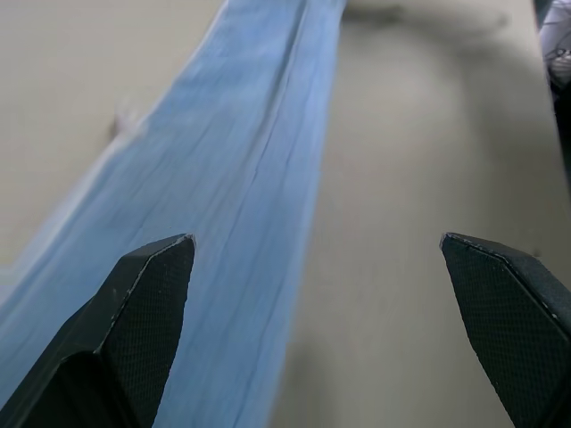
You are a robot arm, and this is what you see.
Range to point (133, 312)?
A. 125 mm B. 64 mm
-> B
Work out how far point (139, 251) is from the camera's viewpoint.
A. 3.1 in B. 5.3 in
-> A
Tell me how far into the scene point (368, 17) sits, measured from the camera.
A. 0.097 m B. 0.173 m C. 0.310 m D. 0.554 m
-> C
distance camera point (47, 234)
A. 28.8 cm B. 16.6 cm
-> B
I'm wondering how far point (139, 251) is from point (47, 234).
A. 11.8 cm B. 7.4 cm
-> A
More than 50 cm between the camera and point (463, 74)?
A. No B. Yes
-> A
